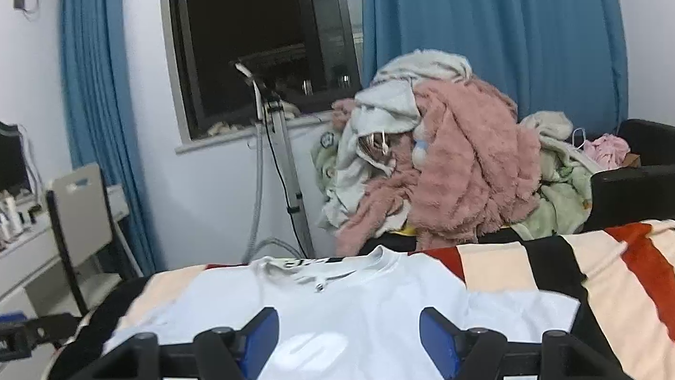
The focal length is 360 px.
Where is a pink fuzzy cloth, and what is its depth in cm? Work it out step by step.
Pixel: (384, 196)
Endpoints: (365, 188), (398, 210)
Size in pixels = √((398 - 365)² + (210 - 188)²) = 40 px
True size ≈ 14.0 cm
Depth = focal length · true size / size in pixels = 360 · 14.0 / 40 = 126.0 cm
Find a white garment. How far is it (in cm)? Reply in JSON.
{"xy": [416, 66], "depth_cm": 120.7}
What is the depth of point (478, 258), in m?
0.576
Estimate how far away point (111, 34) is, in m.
1.392
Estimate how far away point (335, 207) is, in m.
1.283
